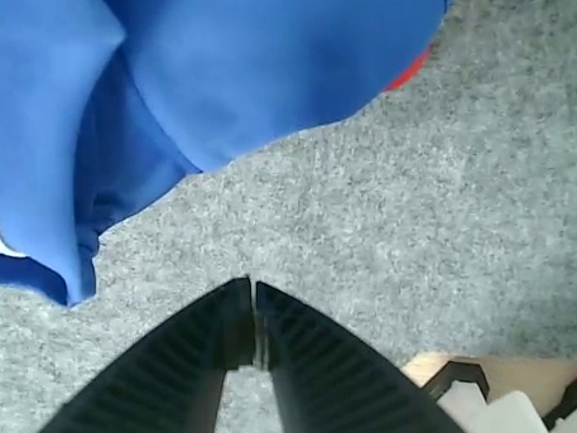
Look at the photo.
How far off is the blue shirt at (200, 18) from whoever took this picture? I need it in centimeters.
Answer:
12.3 cm.
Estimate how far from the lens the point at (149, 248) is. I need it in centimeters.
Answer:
22.1 cm.
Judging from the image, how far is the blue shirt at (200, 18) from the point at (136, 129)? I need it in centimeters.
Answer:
3.4 cm.
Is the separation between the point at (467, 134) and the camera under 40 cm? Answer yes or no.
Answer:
Yes.
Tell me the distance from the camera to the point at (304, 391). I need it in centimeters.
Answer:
9.4 cm.
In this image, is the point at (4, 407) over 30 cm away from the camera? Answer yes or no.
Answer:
No.
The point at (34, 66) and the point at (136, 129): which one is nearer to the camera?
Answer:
The point at (34, 66).
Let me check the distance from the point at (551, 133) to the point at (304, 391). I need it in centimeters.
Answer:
15.0 cm.
